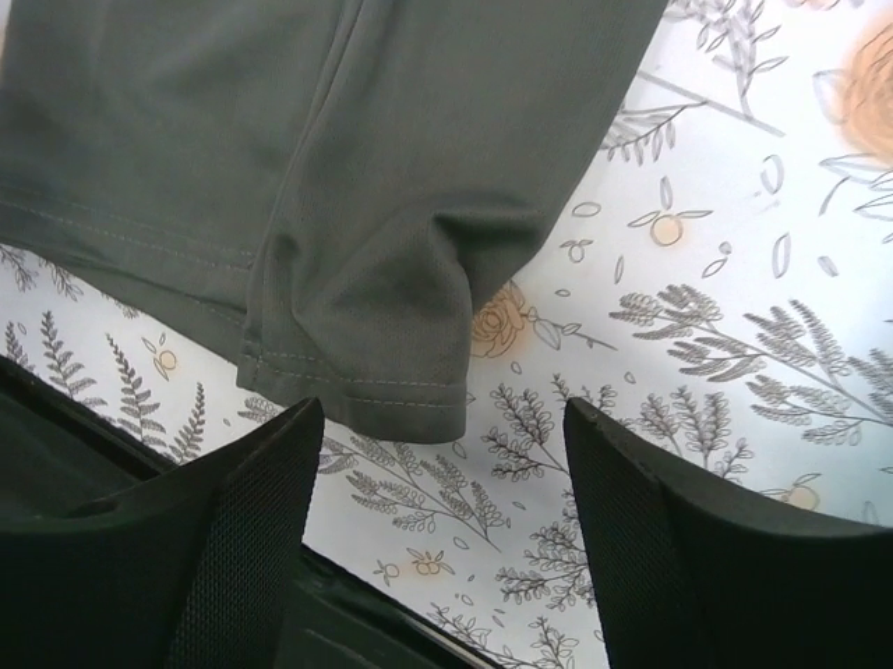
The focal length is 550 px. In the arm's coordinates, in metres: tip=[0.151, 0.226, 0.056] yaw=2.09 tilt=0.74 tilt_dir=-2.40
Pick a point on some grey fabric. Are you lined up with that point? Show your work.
Grey fabric: at (304, 180)
Spot straight below the gripper: (456, 392)
Error right in the image ≈ -0.054 m
Error up in the image ≈ 0.067 m
Image right, in the arm's axes = (cos(yaw), sin(yaw)) = (cos(2.09), sin(2.09)) = (-0.496, 0.868)
Image up, in the arm's axes = (-sin(yaw), cos(yaw)) = (-0.868, -0.496)
Move = error right · image right + error up · image up = -0.054 · (-0.496, 0.868) + 0.067 · (-0.868, -0.496) = (-0.031, -0.080) m
Goal = tip + move = (0.151, 0.226) + (-0.031, -0.080) = (0.120, 0.146) m
Length of the move = √((-0.031)² + (-0.080)²) = 0.086 m
Lined up (within 0.02 m)? 0.086 ≥ 0.02, so no
